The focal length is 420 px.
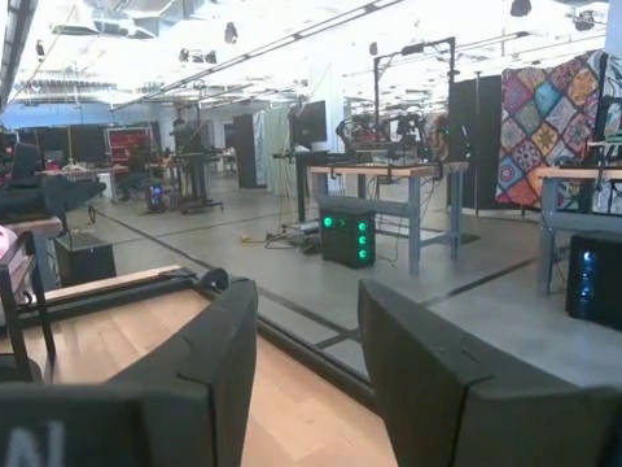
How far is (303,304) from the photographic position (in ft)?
9.19

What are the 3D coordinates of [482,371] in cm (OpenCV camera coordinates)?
(2.4, 2.0, 6.3)

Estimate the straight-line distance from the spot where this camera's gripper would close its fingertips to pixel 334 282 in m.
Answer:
3.14

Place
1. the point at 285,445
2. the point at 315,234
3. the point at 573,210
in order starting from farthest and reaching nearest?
the point at 315,234 > the point at 573,210 > the point at 285,445

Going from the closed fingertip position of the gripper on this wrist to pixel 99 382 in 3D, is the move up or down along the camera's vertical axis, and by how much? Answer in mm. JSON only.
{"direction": "down", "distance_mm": 167}

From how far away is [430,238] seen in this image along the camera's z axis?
3.80 meters

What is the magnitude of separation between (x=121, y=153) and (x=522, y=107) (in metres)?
4.46

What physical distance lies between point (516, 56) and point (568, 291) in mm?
2918

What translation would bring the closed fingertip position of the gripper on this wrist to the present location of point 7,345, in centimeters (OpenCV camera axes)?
(-47.2, 15.5, 50.0)

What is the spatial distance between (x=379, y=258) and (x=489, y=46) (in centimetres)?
264.8

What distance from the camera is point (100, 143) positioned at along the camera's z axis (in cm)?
492.7

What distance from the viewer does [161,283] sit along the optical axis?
844mm

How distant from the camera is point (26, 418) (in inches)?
1.33

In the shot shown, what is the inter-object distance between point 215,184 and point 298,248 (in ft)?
6.70

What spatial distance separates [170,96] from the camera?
5.25 metres

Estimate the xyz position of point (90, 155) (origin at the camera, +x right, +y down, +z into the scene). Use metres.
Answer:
(-2.685, -0.953, 4.894)

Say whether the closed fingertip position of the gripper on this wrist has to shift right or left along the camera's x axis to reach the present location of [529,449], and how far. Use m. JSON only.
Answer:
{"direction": "right", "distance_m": 0.023}

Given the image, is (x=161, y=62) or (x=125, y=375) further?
(x=161, y=62)

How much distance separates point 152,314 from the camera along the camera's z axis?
0.72 metres

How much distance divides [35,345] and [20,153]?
295 mm

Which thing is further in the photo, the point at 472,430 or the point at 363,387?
the point at 363,387

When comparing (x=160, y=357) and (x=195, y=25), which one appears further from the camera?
(x=195, y=25)

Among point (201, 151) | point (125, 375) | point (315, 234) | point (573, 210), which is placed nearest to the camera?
point (125, 375)

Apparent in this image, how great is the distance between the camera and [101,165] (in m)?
4.97

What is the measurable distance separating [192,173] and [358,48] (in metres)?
2.55

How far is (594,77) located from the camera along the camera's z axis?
3550mm

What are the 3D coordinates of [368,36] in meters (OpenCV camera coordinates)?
(0.660, -2.283, 4.973)
